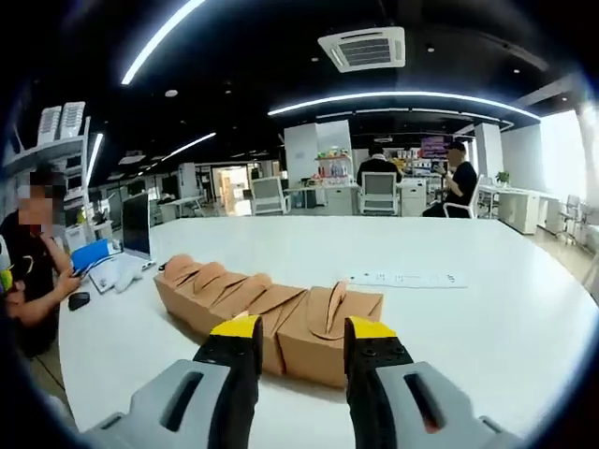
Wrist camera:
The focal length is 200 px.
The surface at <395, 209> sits 90 in from the camera.
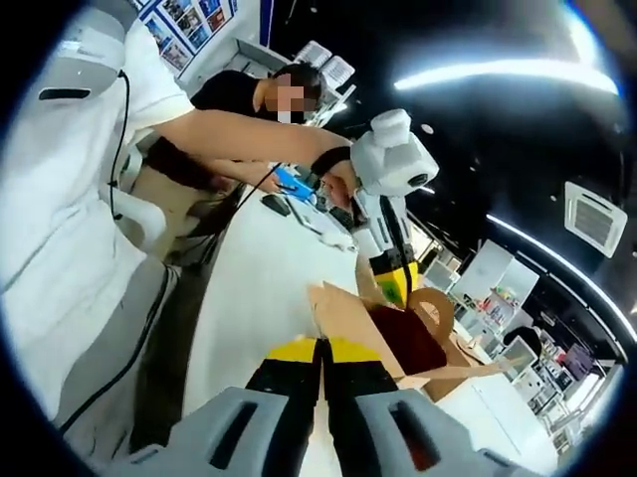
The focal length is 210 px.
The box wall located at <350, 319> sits 6 in from the camera.
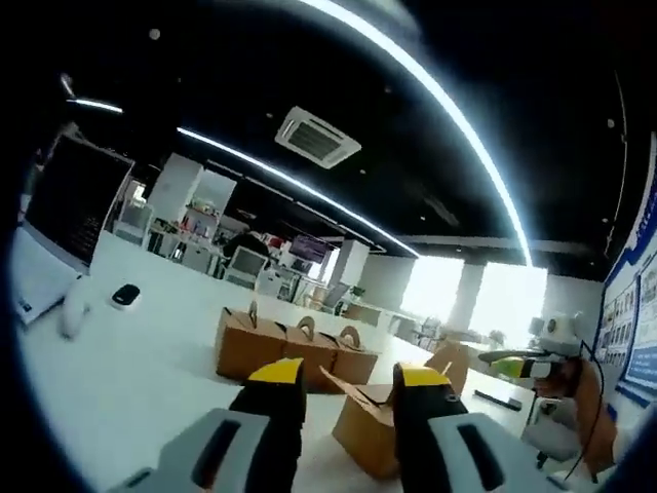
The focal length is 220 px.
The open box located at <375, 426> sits 7 in from the camera.
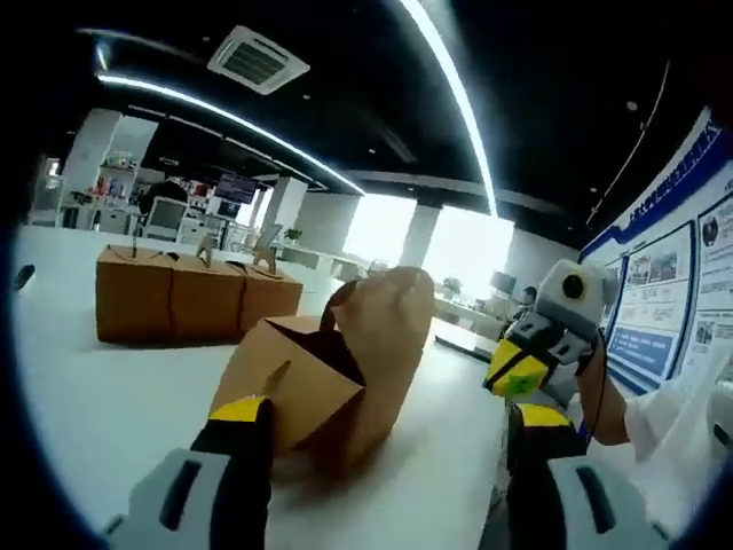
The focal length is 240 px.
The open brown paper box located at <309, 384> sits 4 in from the camera.
